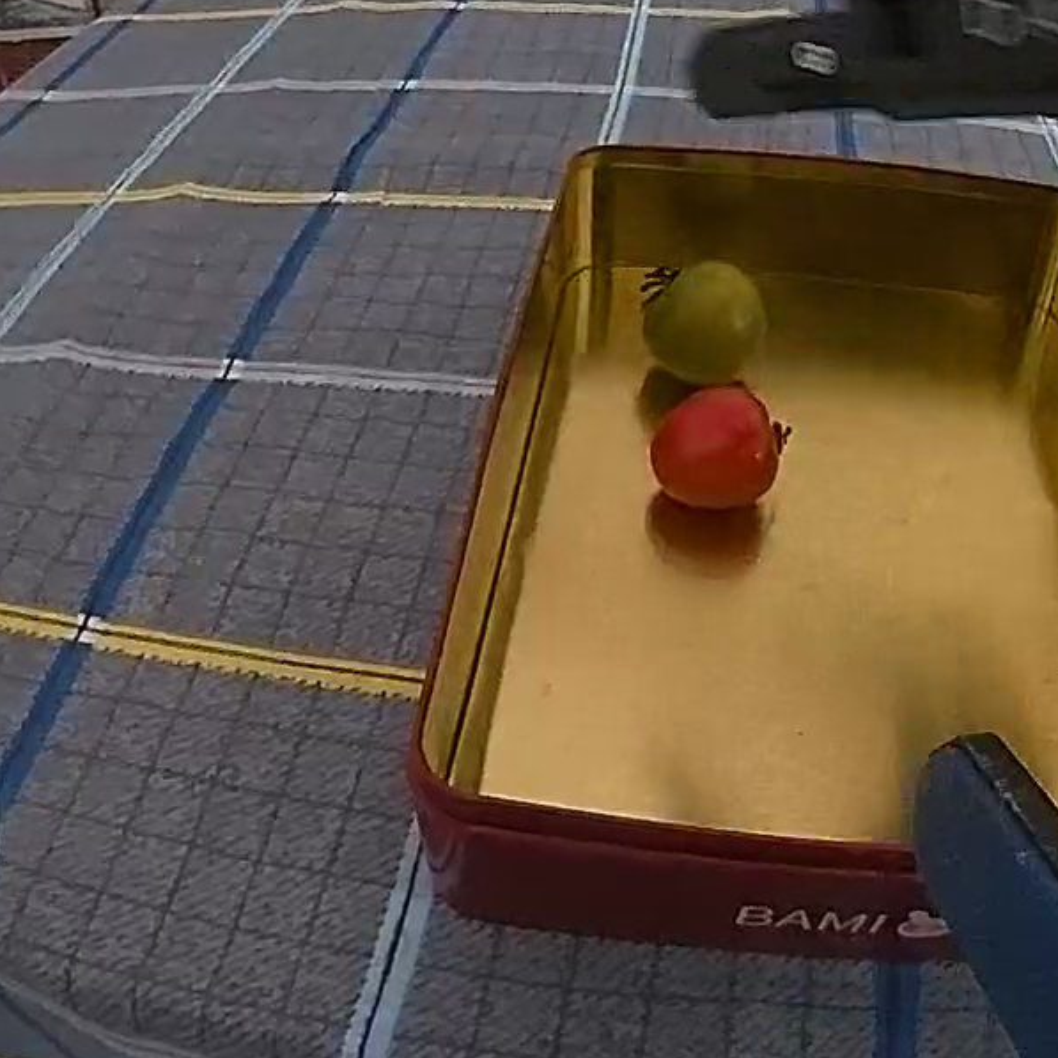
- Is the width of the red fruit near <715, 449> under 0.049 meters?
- yes
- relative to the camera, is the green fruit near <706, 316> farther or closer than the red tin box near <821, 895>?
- farther
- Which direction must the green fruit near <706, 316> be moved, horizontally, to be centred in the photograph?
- left
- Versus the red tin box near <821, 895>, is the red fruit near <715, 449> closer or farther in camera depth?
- farther
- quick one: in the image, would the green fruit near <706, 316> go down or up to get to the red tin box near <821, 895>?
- down
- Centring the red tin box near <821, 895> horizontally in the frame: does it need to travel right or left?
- left
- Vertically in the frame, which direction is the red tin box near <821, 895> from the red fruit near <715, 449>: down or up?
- down
